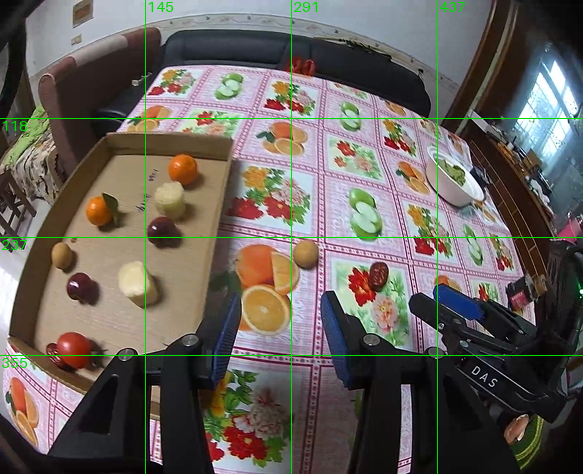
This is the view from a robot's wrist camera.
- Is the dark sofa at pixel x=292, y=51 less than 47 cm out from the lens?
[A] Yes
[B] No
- [B] No
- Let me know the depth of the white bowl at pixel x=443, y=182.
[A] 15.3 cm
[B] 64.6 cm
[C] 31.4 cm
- [C] 31.4 cm
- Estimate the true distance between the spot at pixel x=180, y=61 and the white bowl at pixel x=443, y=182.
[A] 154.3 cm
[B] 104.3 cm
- [A] 154.3 cm
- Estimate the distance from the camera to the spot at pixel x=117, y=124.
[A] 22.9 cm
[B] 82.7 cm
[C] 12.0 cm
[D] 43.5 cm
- [B] 82.7 cm
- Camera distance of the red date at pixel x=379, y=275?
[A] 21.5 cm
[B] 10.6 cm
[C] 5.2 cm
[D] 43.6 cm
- [A] 21.5 cm
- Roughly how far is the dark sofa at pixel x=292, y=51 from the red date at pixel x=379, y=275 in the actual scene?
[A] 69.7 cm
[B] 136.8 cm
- [B] 136.8 cm
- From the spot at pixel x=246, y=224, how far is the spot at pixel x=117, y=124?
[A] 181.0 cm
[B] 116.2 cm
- [B] 116.2 cm
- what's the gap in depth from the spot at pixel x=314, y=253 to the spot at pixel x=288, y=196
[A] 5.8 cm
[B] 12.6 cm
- [A] 5.8 cm
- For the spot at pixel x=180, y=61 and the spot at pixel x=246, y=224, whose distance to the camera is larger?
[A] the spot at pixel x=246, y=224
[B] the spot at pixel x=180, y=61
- [B] the spot at pixel x=180, y=61
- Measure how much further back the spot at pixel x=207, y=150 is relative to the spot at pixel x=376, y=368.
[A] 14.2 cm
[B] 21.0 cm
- [B] 21.0 cm
